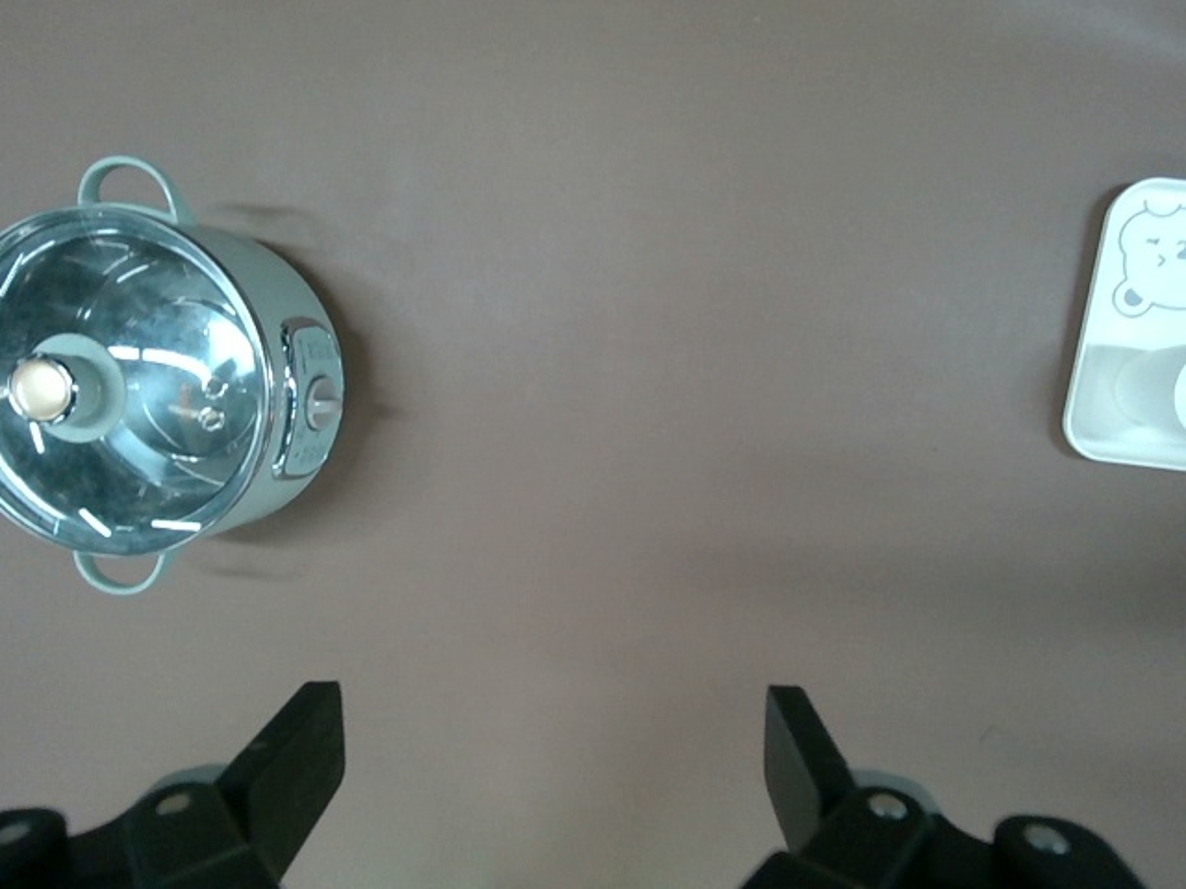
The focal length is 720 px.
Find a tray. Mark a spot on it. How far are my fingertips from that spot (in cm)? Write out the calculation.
Where the fingertips would meet: at (553, 723), depth: about 16.4 cm
Tray: at (1118, 334), depth: about 57.0 cm
Ahead = object depth - fingertip depth = 57.0 - 16.4 = 40.6 cm
Right of the fingertips: about 42.6 cm
Down from the fingertips: about -15.7 cm
Distance = sqrt(ahead^2 + right^2 + down^2) = sqrt(40.6^2 + 42.6^2 + (-15.7)^2) = 60.9 cm
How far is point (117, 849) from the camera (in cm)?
10.4
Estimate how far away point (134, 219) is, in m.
0.47
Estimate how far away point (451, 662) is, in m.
0.65
